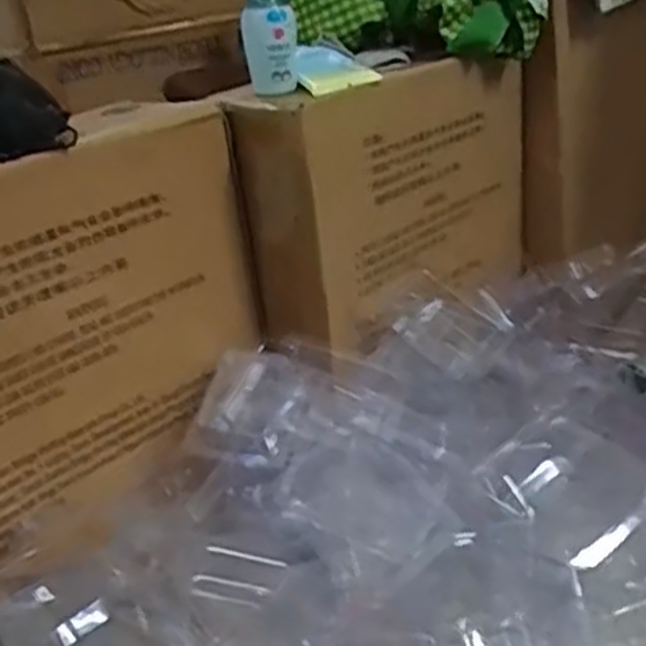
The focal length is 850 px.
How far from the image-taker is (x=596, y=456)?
0.53 m

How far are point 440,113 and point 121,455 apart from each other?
0.37 metres

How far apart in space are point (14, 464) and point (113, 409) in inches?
3.04

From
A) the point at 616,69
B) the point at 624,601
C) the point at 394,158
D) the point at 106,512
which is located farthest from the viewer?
the point at 616,69

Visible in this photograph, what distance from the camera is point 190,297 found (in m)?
0.61

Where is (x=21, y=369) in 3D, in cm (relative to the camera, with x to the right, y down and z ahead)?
(-18.8, 2.9, 52.5)

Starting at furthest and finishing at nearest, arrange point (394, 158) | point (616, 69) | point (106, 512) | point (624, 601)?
point (616, 69)
point (394, 158)
point (106, 512)
point (624, 601)

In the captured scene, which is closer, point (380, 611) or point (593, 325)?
point (380, 611)

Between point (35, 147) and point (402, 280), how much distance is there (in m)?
0.32

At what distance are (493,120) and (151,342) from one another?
361 millimetres

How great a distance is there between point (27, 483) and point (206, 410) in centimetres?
13.3

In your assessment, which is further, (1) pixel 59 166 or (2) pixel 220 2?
(2) pixel 220 2

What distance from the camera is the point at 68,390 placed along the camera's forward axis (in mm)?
557

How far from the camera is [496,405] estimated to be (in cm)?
65.5

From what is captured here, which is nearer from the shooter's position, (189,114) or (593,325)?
(189,114)

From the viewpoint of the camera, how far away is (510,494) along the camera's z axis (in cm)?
49.5

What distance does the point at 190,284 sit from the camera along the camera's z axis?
0.61 metres

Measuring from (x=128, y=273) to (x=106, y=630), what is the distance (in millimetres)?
224

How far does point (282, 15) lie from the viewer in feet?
1.95

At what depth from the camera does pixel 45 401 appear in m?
0.54

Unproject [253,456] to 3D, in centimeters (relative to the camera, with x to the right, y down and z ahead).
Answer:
(-4.7, 9.0, 57.2)

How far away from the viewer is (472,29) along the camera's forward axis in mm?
678

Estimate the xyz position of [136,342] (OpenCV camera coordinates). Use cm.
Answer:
(-13.1, 1.4, 59.1)
